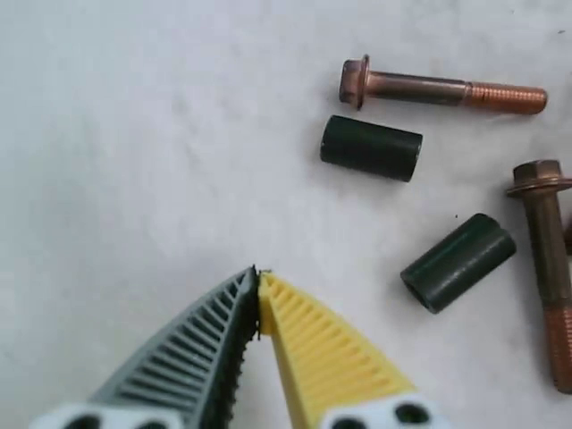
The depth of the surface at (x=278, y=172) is 165 millimeters.
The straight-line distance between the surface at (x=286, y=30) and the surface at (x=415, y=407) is 161 millimeters.
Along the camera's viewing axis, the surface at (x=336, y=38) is 175 millimeters out.
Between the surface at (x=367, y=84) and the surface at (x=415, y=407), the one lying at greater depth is the surface at (x=367, y=84).
